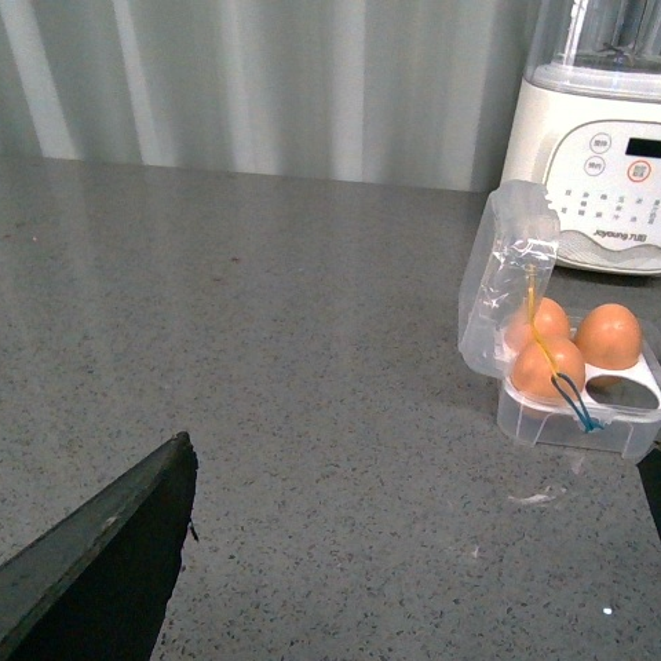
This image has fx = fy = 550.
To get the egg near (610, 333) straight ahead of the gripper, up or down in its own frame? Down.
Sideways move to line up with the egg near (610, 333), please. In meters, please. Right 0.143 m.
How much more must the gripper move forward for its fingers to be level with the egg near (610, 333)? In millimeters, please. Approximately 222 mm.
